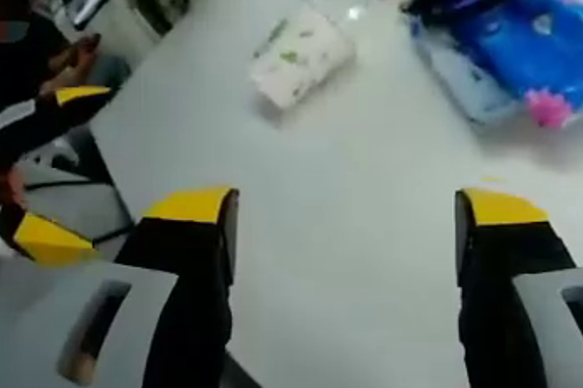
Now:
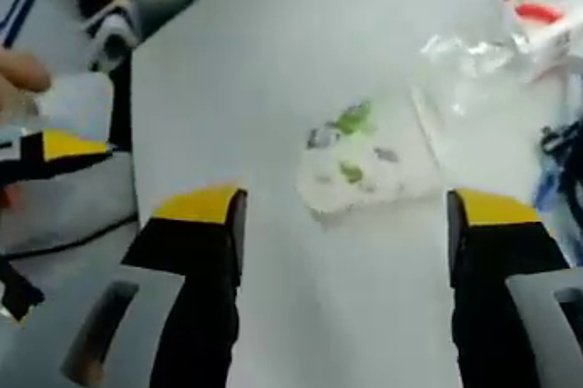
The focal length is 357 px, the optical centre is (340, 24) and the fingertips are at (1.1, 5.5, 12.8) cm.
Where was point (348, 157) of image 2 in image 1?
[284, 48]
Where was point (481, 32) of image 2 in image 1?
out of view
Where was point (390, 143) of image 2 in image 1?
[307, 27]
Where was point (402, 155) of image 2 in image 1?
[312, 26]
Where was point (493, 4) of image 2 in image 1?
out of view
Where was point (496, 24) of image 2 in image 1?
out of view
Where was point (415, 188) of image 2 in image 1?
[334, 54]
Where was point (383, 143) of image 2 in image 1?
[303, 29]
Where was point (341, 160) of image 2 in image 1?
[280, 52]
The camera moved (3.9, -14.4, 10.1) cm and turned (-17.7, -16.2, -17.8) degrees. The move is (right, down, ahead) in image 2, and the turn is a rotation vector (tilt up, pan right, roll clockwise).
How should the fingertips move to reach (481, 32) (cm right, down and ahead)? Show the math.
In image 1: out of view, so can't triangulate
Estimated depth ~ 20.2 cm
Right of the camera ~ 8.4 cm
Down from the camera ~ 0.5 cm
From the fingertips = (right, down, depth) - fingertips = (8.4, 0.5, 20.2) - (1.1, 5.5, 12.8) = (7.3, -5.0, 7.4) cm
Between the fingers? no
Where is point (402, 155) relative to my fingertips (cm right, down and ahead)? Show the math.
In image 1: (312, 26)
Lens distortion: small
With the camera's turn undone = (312, 26) rotated by (17.7, 16.2, 17.8) degrees = (433, -81)
Parallax in y = -81 - 155 = -236 px
Pixels from centre = -81 - 24 = -105 px
Depth = (focal length * move down - pixels from centre * move ahead) / parallax = (357 * (-14.4) - (-105) * 10.1) / (-236) = (-5140.8 - (-1060.5)) / (-236) = -4080.3 / (-236) = 17.3 cm
Right of the camera ~ 3.2 cm
Down from the camera ~ 6.8 cm
From the fingertips = (right, down, depth) - fingertips = (3.2, 6.8, 17.3) - (1.1, 5.5, 12.8) = (2.1, 1.3, 4.5) cm
Between the fingers? no
